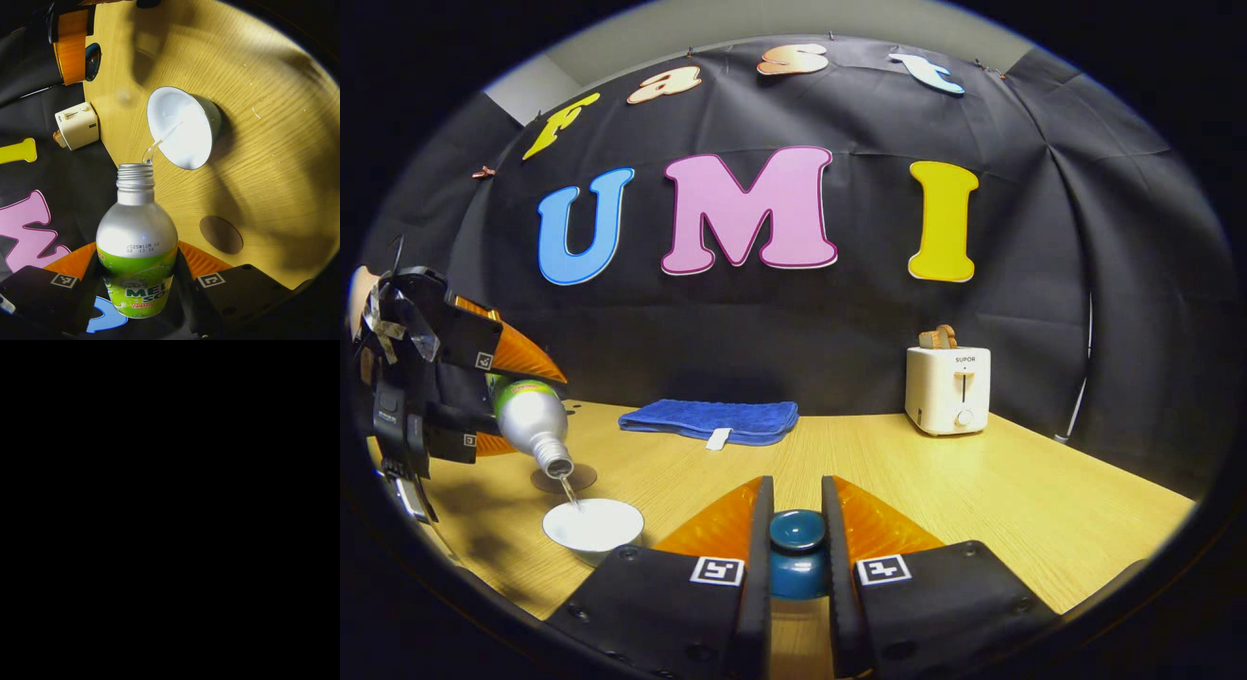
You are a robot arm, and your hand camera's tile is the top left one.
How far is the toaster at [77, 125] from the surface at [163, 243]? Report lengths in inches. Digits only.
22.0
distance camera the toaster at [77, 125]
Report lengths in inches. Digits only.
18.2
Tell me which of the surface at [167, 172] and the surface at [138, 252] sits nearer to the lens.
surface at [138, 252]
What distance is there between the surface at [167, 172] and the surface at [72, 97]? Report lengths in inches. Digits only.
23.7
